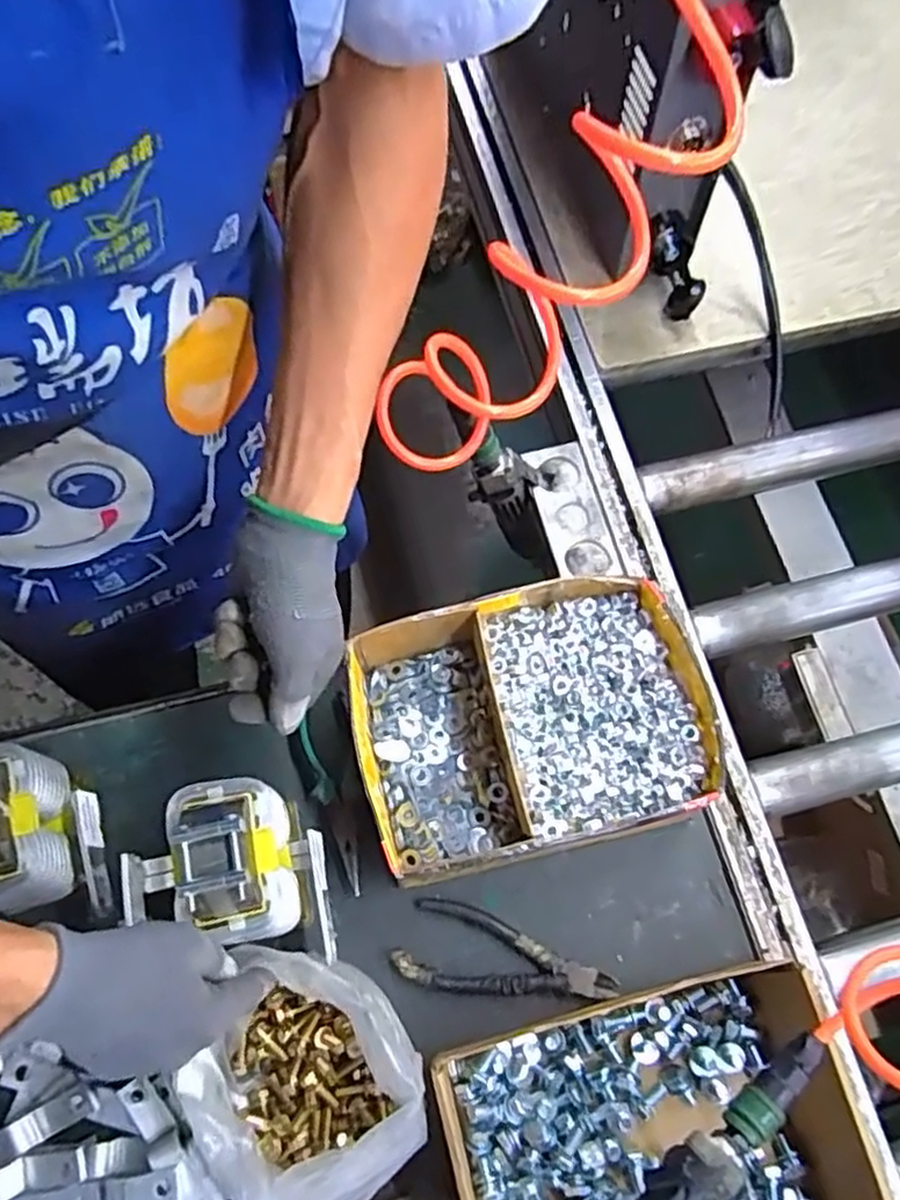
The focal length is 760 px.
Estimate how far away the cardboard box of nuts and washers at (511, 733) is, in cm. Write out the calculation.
Edges: (358, 764), (702, 671)
Actual size ≈ 26.6 cm
Apparent size = √((702 − 358)² + (764 − 671)²) = 356 px
Depth = focal length × actual size / apparent size = 760 × 26.6 / 356 = 56.8 cm
